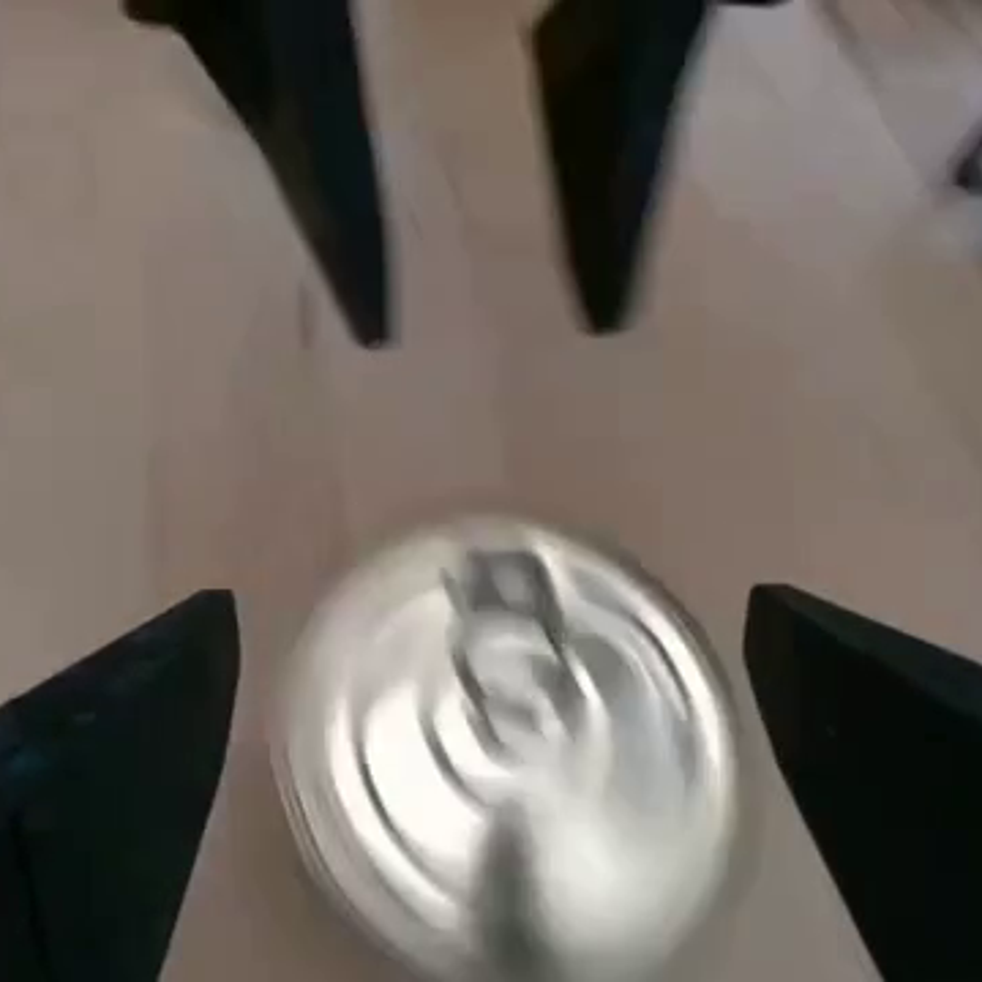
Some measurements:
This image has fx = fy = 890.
distance, fingertips to the tin at (451, 762): 91 millimeters.
